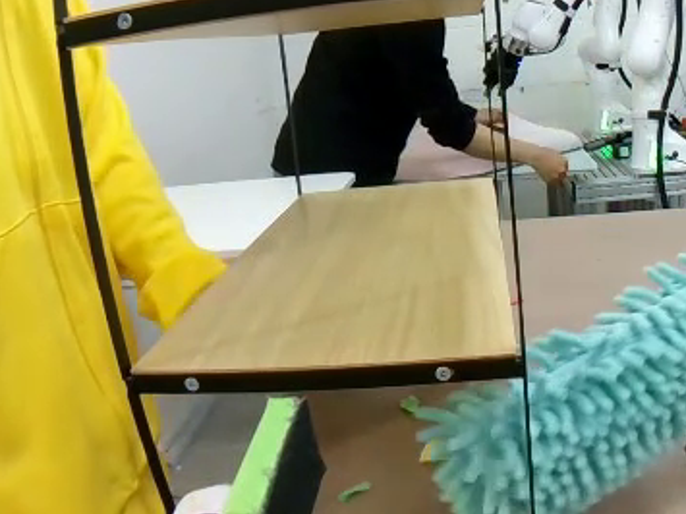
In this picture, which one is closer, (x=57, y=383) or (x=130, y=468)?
(x=57, y=383)

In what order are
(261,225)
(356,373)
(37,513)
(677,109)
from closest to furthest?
(356,373), (37,513), (261,225), (677,109)

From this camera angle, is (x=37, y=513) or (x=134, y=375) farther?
(x=37, y=513)

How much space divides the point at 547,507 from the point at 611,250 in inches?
24.27

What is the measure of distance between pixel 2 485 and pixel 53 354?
11.5 cm

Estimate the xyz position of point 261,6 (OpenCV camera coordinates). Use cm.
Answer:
(-3.8, -10.7, 28.9)

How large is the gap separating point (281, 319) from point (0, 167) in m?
0.270

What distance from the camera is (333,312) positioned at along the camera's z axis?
39.7 centimetres

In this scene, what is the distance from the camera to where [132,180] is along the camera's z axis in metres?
0.650

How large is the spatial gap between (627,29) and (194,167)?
1643mm

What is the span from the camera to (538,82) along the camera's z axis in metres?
3.332

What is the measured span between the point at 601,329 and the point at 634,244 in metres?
0.586

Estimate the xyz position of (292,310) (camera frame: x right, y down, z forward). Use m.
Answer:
(-0.030, 0.031, 0.407)

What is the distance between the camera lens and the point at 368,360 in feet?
1.088

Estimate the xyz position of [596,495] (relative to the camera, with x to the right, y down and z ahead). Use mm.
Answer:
(135, 133, 350)

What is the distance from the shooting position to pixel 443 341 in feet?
1.109

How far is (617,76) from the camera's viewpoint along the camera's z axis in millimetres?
2532

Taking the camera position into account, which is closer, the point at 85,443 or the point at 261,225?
the point at 85,443

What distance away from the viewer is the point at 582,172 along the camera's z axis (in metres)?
1.928

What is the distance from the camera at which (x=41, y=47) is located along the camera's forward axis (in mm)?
549

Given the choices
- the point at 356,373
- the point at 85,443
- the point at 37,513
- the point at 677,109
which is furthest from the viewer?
the point at 677,109

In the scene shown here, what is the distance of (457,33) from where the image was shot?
11.017 feet

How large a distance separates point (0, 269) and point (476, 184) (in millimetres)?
433
